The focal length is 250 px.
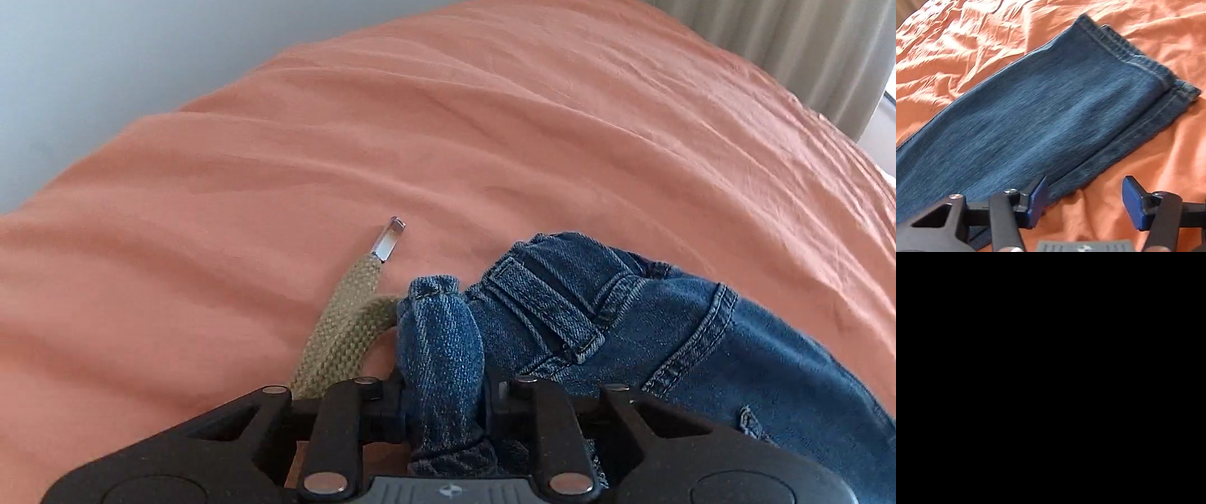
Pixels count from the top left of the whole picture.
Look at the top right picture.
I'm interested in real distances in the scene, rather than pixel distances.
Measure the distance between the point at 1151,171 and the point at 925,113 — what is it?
13.54 inches

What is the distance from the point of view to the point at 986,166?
25.2 cm

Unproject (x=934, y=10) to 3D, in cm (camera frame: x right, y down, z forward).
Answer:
(-42.4, -39.7, 74.5)

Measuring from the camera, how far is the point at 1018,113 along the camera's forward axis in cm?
27.5

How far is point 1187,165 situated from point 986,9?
21.08 inches

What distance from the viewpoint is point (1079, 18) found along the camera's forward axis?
0.32 meters

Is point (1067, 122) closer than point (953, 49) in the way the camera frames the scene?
Yes

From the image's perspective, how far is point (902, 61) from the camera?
23.39 inches

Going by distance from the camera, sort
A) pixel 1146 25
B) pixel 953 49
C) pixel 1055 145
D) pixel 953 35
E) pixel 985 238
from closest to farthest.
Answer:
pixel 985 238, pixel 1055 145, pixel 1146 25, pixel 953 49, pixel 953 35

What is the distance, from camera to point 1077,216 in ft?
0.61

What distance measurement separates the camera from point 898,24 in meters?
1.31

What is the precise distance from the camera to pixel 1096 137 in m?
0.22

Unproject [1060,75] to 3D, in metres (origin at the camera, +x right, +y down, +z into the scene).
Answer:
(0.010, -0.059, 0.291)

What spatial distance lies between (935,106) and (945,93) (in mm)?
31

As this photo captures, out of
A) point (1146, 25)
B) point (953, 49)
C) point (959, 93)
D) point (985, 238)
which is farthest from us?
point (953, 49)

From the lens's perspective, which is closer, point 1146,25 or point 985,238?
point 985,238

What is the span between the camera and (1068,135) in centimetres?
23.1

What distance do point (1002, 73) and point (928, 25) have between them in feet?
1.76

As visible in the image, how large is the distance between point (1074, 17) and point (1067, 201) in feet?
0.94

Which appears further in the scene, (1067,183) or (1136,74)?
(1136,74)

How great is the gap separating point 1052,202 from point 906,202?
215 mm

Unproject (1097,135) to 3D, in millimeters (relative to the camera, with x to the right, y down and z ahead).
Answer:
(41, 9, 219)

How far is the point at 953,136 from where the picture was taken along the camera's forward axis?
299 mm
